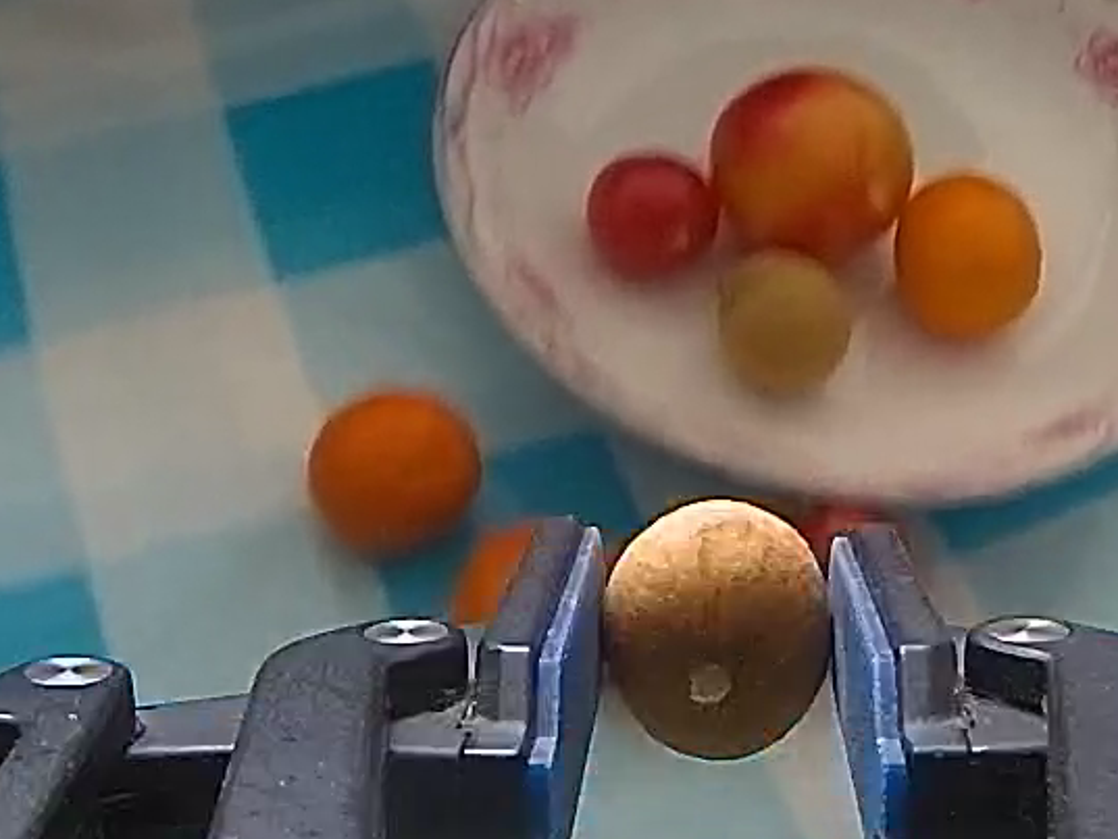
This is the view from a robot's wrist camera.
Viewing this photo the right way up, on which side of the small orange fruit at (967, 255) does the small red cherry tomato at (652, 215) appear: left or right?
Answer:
left
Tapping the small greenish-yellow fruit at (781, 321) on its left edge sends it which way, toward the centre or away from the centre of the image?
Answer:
away from the centre
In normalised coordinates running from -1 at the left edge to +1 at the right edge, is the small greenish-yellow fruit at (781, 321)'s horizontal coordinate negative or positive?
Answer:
positive
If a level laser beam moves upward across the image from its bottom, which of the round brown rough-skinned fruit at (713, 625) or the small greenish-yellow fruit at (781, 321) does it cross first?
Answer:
the round brown rough-skinned fruit
